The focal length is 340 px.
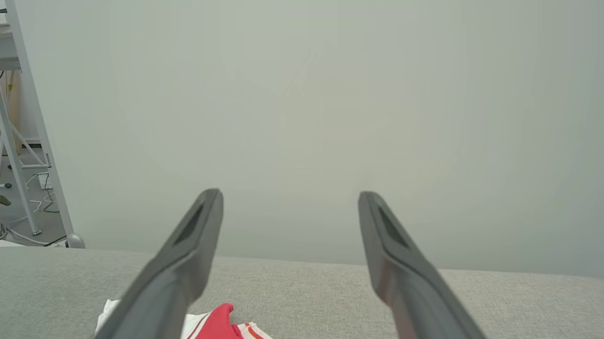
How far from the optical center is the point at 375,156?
61.8cm

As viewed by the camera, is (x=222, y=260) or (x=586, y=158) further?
(x=586, y=158)

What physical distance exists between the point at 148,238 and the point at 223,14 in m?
0.521

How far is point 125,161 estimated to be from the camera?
2.345 ft

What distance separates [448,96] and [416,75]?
0.200 ft

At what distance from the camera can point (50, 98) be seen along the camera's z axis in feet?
2.290

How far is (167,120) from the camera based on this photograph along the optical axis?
2.178 feet

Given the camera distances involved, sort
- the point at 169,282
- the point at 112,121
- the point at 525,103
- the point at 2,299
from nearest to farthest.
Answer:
the point at 169,282
the point at 2,299
the point at 525,103
the point at 112,121

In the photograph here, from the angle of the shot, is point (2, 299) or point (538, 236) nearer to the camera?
point (2, 299)

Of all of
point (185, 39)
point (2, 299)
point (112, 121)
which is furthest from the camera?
point (112, 121)

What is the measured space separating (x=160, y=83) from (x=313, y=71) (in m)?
0.299

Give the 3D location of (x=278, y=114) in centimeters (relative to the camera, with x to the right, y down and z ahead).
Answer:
(-4.5, -10.0, 62.2)

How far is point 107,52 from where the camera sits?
25.13 inches

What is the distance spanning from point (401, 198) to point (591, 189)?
0.299 m

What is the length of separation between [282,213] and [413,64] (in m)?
0.360

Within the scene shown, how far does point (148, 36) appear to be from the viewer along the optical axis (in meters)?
0.615

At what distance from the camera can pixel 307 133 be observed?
624 mm

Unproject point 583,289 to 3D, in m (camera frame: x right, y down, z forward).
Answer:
(0.339, 0.145, 0.422)

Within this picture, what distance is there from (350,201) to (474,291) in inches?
10.89

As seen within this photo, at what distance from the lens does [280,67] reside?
23.40 inches

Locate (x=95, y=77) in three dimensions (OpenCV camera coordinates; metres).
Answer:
(-0.423, -0.188, 0.662)

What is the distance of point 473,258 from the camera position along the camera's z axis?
2.121ft
